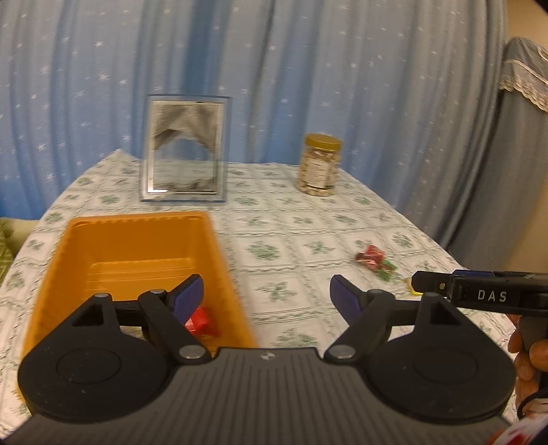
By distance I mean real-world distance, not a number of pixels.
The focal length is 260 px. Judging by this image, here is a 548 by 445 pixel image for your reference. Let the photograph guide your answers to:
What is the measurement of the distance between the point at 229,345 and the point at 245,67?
0.70m

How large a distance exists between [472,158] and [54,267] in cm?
160.3

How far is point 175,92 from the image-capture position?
681 millimetres

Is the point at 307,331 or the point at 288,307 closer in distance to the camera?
the point at 307,331

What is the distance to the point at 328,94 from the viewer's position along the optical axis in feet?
2.52

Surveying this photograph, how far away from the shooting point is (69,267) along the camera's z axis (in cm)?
24.1

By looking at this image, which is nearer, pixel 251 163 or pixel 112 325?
pixel 112 325

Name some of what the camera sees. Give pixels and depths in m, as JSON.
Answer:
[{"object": "orange tray", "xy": [69, 249], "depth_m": 0.251}]

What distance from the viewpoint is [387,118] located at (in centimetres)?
90.9

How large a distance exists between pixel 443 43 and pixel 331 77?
652 millimetres

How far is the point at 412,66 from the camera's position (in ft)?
2.50

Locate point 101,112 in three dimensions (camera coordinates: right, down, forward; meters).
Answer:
(-0.515, -0.322, 0.623)

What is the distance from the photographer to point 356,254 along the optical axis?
0.43 meters

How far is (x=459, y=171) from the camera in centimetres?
106.0

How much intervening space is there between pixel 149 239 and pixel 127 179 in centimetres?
31.1

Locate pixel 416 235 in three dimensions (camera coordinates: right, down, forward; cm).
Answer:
(34.3, 4.3, 51.4)

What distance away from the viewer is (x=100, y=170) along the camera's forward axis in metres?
0.57

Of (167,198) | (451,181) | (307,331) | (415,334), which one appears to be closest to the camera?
(415,334)
